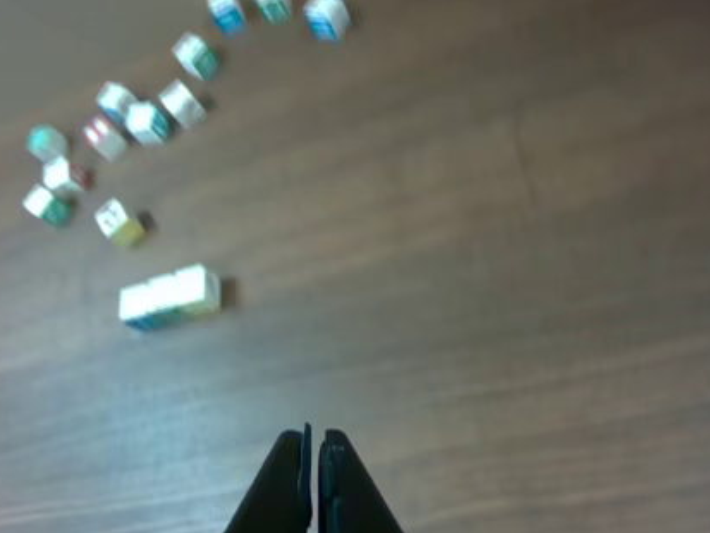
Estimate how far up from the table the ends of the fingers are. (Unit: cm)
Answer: I'd estimate 31.4 centimetres.
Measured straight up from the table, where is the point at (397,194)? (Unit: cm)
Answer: It's 0.0 centimetres up.
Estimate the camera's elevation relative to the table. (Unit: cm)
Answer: It's 40.7 centimetres up.
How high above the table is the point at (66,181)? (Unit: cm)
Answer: It's 2.4 centimetres up.
